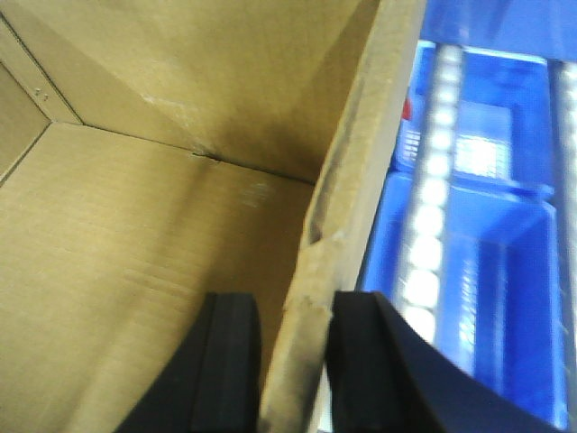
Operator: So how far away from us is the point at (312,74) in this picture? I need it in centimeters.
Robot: 23.5 centimeters
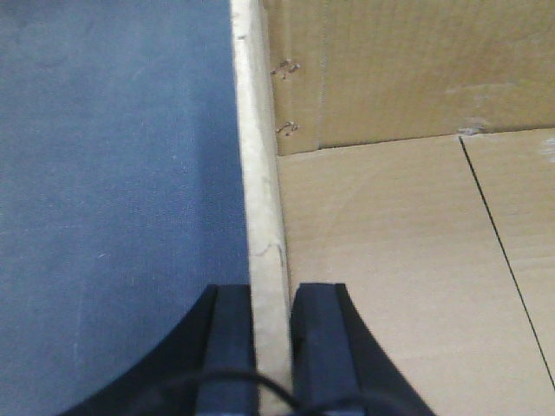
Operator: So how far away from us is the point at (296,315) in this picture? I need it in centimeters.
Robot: 9.5 centimeters
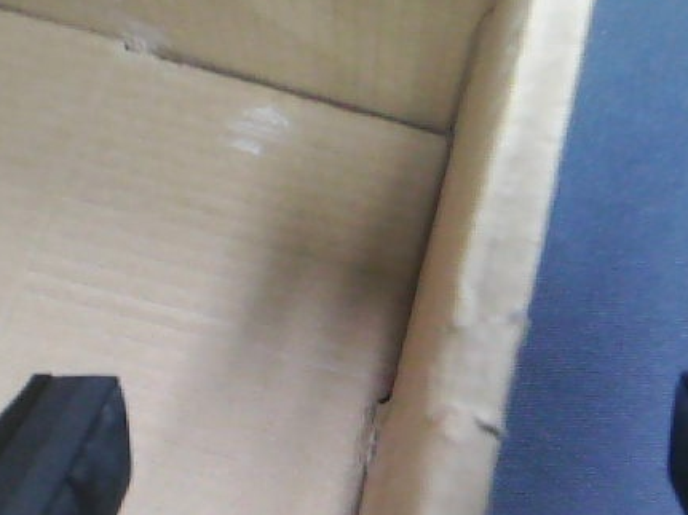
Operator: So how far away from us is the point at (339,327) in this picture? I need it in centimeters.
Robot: 29.0 centimeters
